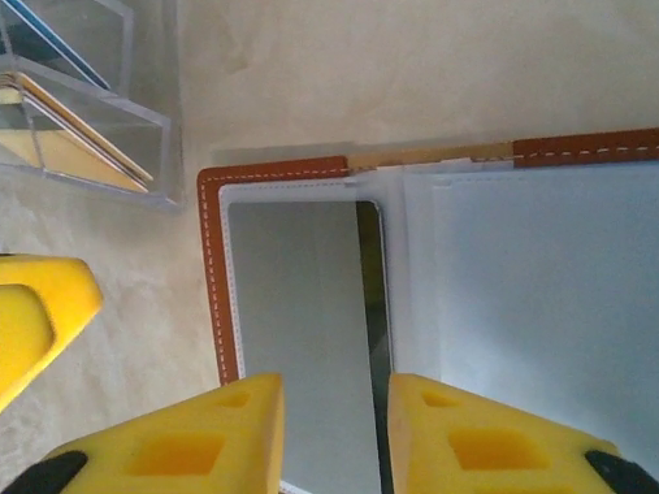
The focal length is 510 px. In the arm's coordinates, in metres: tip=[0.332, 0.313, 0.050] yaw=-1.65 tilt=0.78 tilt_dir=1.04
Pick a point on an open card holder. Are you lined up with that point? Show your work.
Open card holder: at (215, 278)
Going straight down, the gripper lands at: (422, 349)
Offset right in the picture ≈ -0.078 m
Offset up in the picture ≈ 0.002 m
Picture right, in the arm's axes = (cos(yaw), sin(yaw)) = (cos(-1.65), sin(-1.65)) = (-0.079, -0.997)
Picture up, in the arm's axes = (-sin(yaw), cos(yaw)) = (0.997, -0.079)
Move = offset right × picture right + offset up × picture up = -0.078 × (-0.079, -0.997) + 0.002 × (0.997, -0.079) = (0.008, 0.078) m
Goal = tip + move = (0.332, 0.313) + (0.008, 0.078) = (0.340, 0.391) m
Distance to move = √(0.008² + 0.078²) = 0.078 m
Lined up (within 0.02 m)? 0.078 ≥ 0.02, so no
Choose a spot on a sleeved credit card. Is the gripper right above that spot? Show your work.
Sleeved credit card: at (295, 319)
Going straight down, the gripper lands at: (422, 349)
Offset right in the picture ≈ -0.041 m
Offset up in the picture ≈ -0.002 m
Picture right, in the arm's axes = (cos(yaw), sin(yaw)) = (cos(-1.65), sin(-1.65)) = (-0.079, -0.997)
Picture up, in the arm's axes = (-sin(yaw), cos(yaw)) = (0.997, -0.079)
Move = offset right × picture right + offset up × picture up = -0.041 × (-0.079, -0.997) + (-0.002) × (0.997, -0.079) = (0.001, 0.041) m
Goal = tip + move = (0.332, 0.313) + (0.001, 0.041) = (0.333, 0.354) m
Distance to move = √(0.001² + 0.041²) = 0.041 m
Lined up (within 0.02 m)? 0.041 ≥ 0.02, so no
